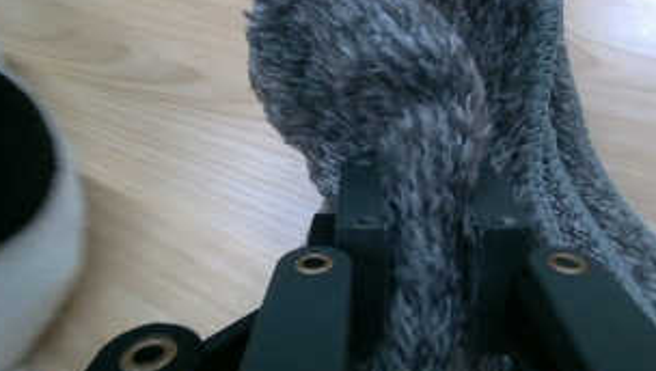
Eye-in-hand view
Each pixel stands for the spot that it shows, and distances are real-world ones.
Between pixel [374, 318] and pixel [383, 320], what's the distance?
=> 0.2 cm
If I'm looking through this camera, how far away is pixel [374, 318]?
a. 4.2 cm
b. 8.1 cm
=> b
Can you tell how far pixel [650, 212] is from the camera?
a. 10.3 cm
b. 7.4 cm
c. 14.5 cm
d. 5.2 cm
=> c
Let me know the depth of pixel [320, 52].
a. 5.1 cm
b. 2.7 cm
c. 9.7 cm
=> c
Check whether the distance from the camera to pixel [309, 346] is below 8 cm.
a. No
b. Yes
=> b
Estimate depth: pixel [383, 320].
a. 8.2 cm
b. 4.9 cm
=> a
